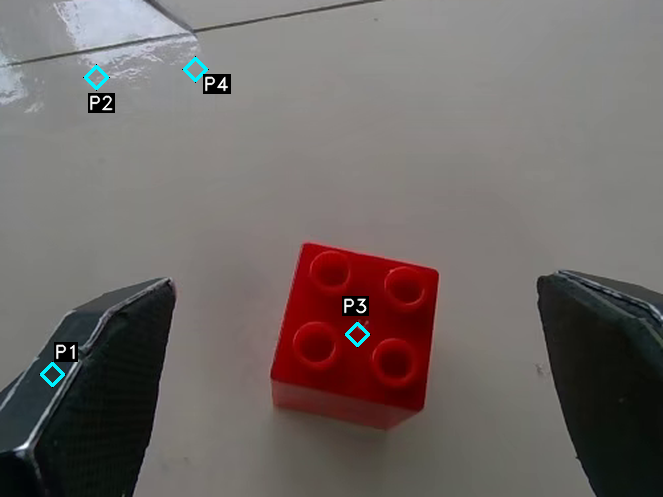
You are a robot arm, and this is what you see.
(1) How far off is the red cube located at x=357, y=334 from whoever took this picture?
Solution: 10.9cm
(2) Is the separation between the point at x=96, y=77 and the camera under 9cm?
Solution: Nope
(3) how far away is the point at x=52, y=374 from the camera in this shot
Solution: 6.4cm
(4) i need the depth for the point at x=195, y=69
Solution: 18.2cm
